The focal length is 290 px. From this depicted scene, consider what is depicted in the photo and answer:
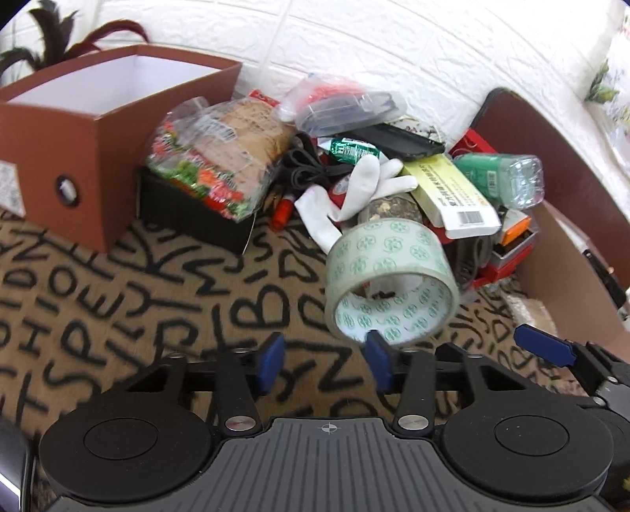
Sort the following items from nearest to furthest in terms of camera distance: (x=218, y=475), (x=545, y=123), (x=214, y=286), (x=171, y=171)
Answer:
(x=218, y=475) → (x=171, y=171) → (x=214, y=286) → (x=545, y=123)

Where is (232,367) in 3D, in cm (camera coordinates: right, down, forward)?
(-3.0, 3.2, 8.8)

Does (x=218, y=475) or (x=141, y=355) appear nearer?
(x=218, y=475)

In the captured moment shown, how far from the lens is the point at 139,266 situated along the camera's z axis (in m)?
0.185

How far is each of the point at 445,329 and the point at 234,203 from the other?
0.716ft

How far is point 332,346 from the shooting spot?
204 mm

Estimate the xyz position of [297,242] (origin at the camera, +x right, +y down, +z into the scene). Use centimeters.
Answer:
(-2.6, -2.3, 26.8)

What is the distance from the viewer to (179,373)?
0.080 m

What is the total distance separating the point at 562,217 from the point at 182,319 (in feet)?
2.127

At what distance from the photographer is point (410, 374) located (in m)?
0.084

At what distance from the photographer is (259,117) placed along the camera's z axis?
0.923 feet

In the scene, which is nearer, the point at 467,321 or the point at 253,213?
the point at 253,213

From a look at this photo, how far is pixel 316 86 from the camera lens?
27.7cm

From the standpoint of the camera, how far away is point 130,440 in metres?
0.046

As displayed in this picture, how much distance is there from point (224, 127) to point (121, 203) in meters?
0.109

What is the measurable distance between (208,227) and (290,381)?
0.130 metres

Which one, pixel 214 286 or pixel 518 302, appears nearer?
pixel 214 286

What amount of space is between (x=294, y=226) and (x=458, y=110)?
0.323 meters

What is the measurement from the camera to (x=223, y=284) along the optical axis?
20.6 centimetres

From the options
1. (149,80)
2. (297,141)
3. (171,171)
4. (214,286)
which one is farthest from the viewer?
(149,80)

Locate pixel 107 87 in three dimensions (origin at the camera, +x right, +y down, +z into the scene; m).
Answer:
(-0.296, -0.243, 0.257)

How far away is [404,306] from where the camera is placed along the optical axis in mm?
232

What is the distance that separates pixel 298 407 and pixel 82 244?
198mm
